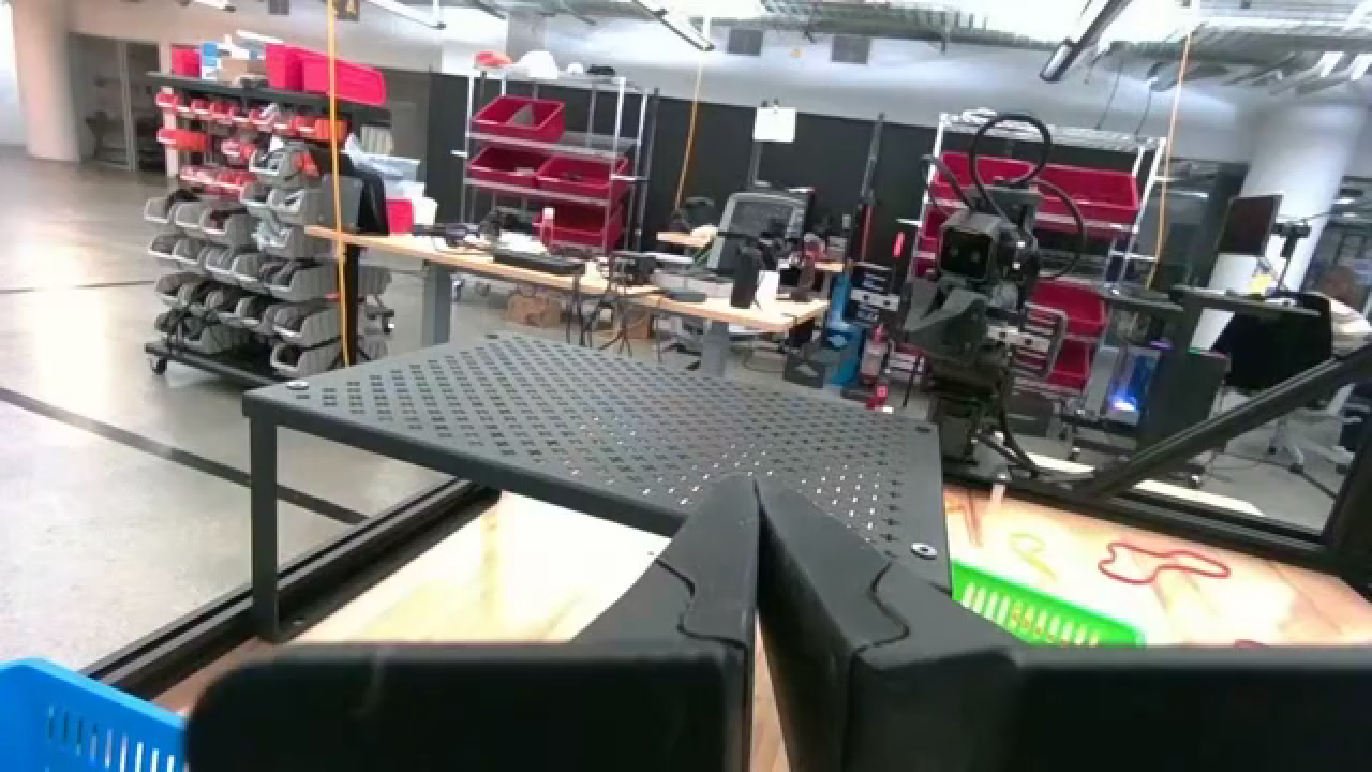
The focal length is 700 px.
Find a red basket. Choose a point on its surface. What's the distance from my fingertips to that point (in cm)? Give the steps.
Where the fingertips would meet: at (755, 514), depth ≈ 11.0 cm
Red basket: at (517, 116), depth ≈ 473.7 cm
Ahead = object depth − fingertip depth = 473.7 − 11.0 = 462.7 cm
Right of the fingertips ≈ -120.0 cm
Down from the fingertips ≈ -190.8 cm
Distance = √(ahead² + right² + down²) = √(462.7² + (-120.0)² + (-190.8)²) = 514.7 cm
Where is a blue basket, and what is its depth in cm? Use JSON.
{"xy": [73, 725], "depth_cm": 24.6}
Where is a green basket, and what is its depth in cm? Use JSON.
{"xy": [1051, 622], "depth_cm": 47.6}
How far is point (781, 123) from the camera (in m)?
4.24
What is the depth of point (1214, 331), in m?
3.62
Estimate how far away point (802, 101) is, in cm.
451.3
